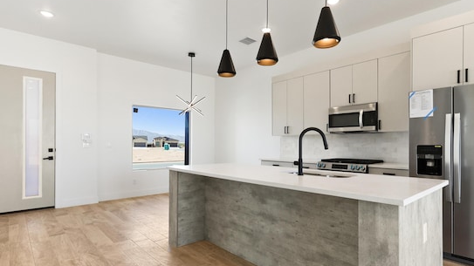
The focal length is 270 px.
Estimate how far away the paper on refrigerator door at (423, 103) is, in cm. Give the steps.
Edges: (421, 90), (421, 117)
Real span ≈ 29.7 cm
Span in the image = 117 - 90 = 27 px
Depth = focal length × real span / span in the image = 270 × 29.7 / 27 = 297.0 cm
